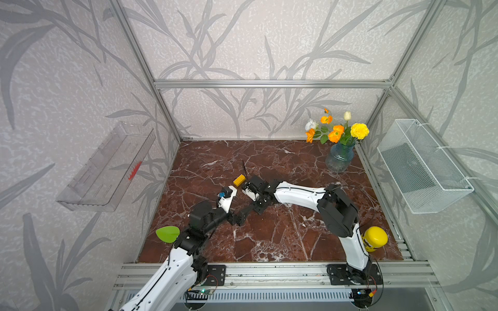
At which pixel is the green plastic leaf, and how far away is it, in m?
(168, 234), 0.847 m
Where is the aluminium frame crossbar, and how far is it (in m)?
(367, 84), 0.957 m
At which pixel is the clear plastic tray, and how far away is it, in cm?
(98, 183), 65.4 cm
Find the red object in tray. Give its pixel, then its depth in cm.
(133, 174), 67.5 cm
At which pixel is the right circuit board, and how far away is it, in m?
(360, 296), 0.773 m
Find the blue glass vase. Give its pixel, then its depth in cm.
(340, 157), 99.3 cm
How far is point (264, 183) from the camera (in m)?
0.749
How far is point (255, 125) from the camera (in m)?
1.190
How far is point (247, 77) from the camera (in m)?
0.960
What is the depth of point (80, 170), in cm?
59.2
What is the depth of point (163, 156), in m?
1.097
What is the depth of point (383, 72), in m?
0.940
